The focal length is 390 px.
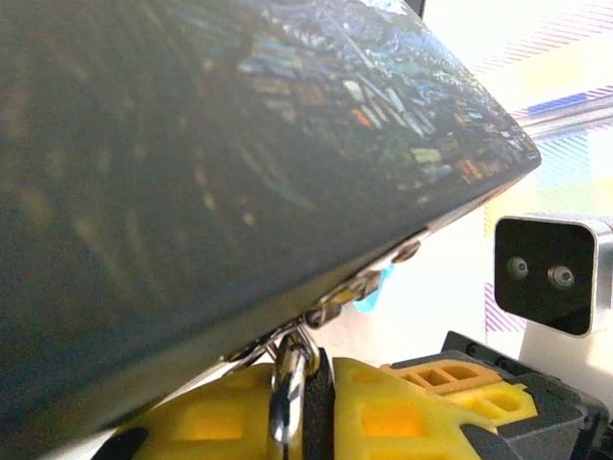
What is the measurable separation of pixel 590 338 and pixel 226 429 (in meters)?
0.143

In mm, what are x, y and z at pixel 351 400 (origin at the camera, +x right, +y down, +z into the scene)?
(8, 31, 70)

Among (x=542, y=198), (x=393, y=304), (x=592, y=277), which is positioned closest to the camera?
(x=592, y=277)

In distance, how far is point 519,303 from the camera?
165mm

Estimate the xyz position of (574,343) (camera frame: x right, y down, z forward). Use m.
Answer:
(0.103, 0.044, 0.152)

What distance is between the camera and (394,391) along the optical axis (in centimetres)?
7.4

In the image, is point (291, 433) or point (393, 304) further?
point (393, 304)

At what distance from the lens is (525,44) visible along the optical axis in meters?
0.596

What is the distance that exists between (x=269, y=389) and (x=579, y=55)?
74.5 cm

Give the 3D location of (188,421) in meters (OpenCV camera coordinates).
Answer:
(-0.021, 0.033, 0.067)

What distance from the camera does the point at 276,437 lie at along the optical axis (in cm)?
6.1

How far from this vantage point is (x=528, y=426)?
4.45 inches

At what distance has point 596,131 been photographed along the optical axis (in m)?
0.704

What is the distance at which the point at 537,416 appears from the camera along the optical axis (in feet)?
0.390

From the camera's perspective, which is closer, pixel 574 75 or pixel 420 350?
pixel 420 350

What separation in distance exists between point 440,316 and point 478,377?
0.361m

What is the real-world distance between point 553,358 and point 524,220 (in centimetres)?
5.8

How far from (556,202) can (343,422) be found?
0.785 meters

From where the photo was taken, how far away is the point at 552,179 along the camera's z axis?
72.3cm

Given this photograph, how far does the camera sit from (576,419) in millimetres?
119

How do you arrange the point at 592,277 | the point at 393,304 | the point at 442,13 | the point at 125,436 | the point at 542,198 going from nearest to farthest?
the point at 125,436, the point at 592,277, the point at 393,304, the point at 442,13, the point at 542,198

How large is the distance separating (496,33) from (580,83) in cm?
20.2

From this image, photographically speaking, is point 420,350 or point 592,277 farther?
point 420,350
